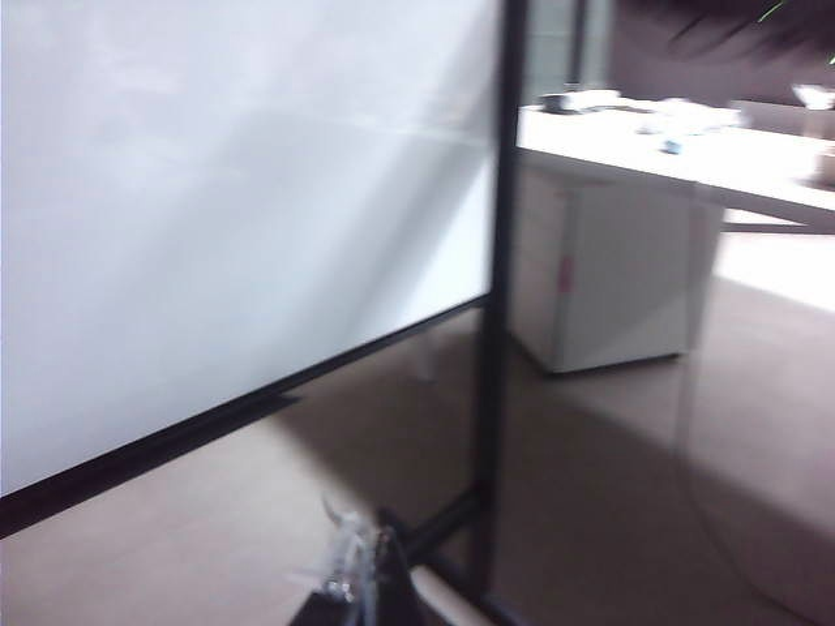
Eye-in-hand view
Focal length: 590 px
Question: Teleop check — nudging the hand 70 centimetres forward, would it still be short of the whiteboard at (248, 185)? (yes/no)
Answer: no

Question: Give me the side offset to the whiteboard, measured from the fingertips. Reply in plain English.
Answer: The arm's lateral step to align the jaws with the whiteboard is 13.9 centimetres left.

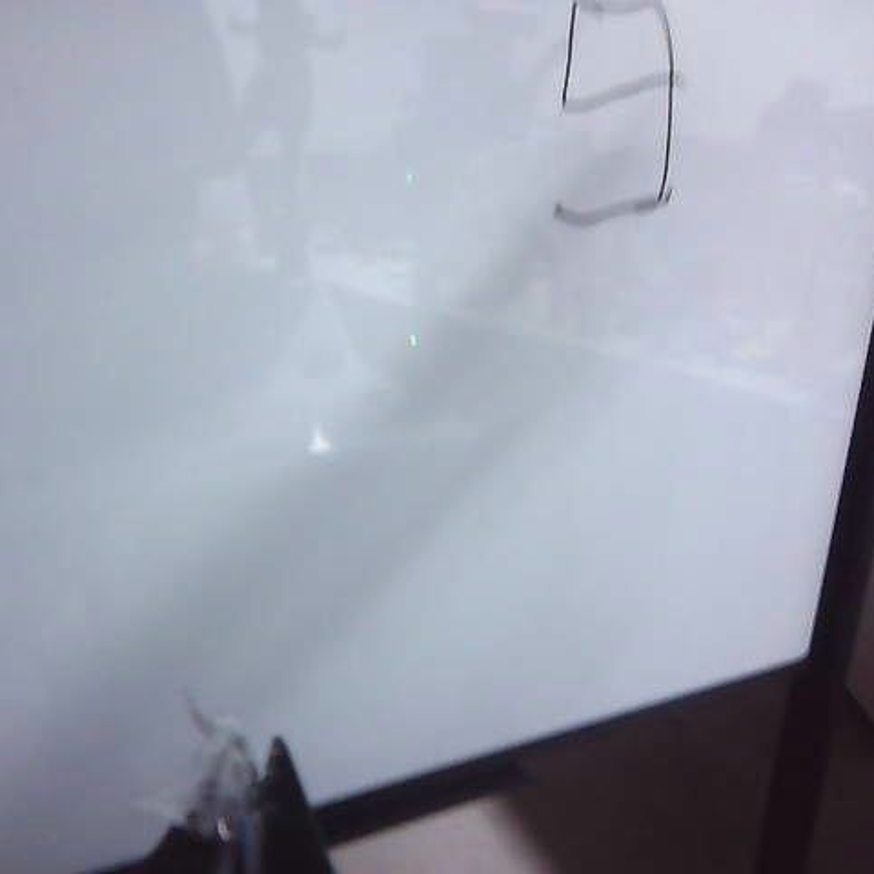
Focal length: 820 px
Question: Teleop check — nudging the hand 20 centimetres forward, would it still be short of the whiteboard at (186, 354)? (yes/no)
Answer: yes

Question: Give me the side offset to the whiteboard, measured from the fingertips. Reply in plain English.
Answer: The arm's lateral step to align the jaws with the whiteboard is 7.1 centimetres left.

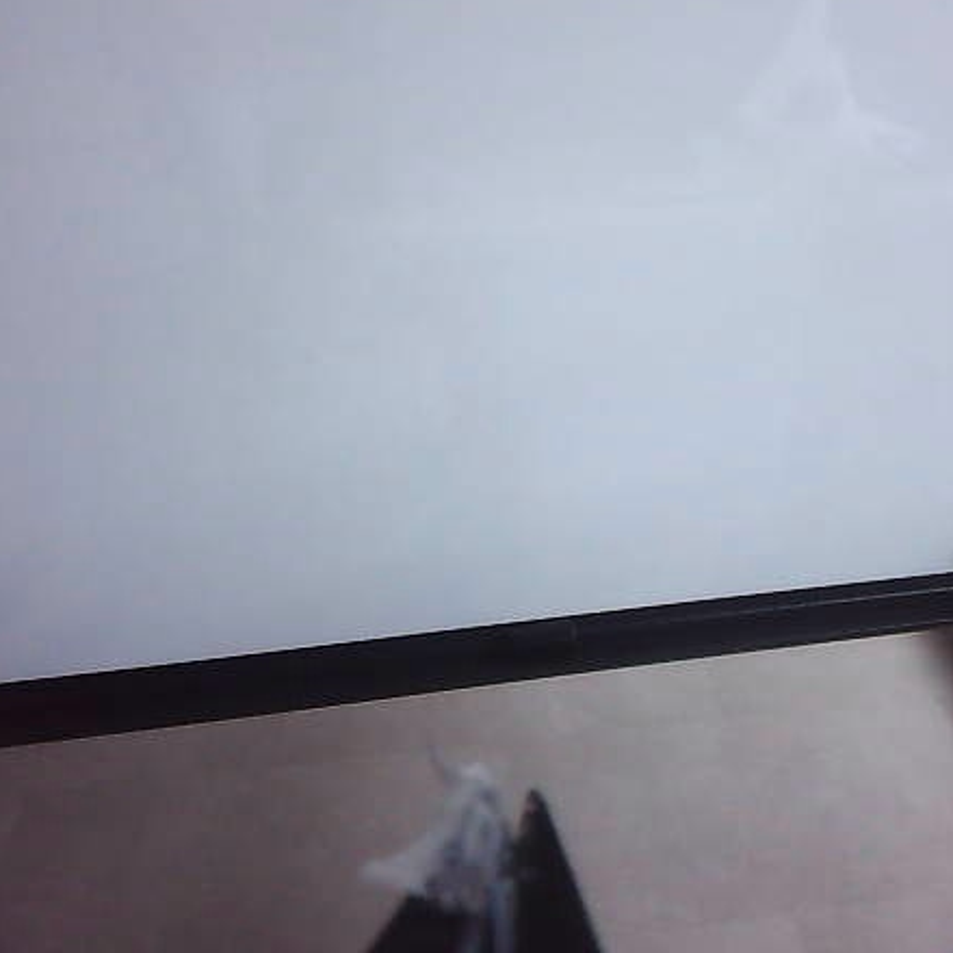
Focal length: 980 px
Question: Teleop check — nudging the hand 50 centimetres forward, would it still be short of the whiteboard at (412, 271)? (yes/no)
Answer: no

Question: Give me the side offset to the whiteboard, measured from the fingertips. Reply in plain English.
Answer: The arm's lateral step to align the jaws with the whiteboard is 6.7 centimetres left.

